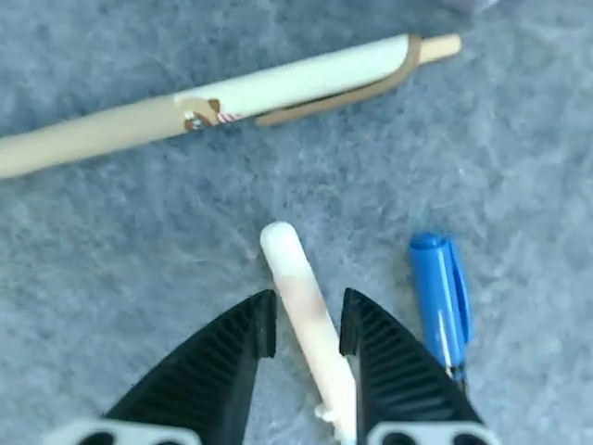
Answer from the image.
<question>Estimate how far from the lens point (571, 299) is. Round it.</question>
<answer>around 0.14 m</answer>
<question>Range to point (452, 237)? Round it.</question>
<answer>around 0.13 m</answer>
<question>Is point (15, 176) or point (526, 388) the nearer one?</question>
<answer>point (15, 176)</answer>
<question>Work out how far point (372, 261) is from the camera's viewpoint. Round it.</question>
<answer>around 0.13 m</answer>
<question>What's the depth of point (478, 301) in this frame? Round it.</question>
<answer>around 0.14 m</answer>
